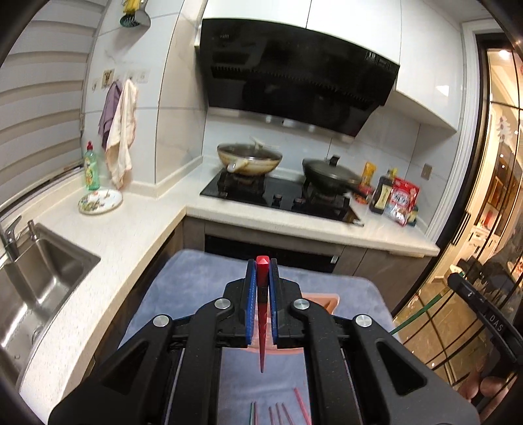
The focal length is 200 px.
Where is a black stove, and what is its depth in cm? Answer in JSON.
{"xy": [264, 191], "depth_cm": 99.1}
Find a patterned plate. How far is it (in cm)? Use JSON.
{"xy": [100, 201], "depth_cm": 60.6}
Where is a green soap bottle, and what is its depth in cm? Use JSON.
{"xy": [90, 182], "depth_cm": 65.3}
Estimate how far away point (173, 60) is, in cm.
54.3
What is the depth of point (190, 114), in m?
0.88
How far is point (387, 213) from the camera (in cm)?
102.8
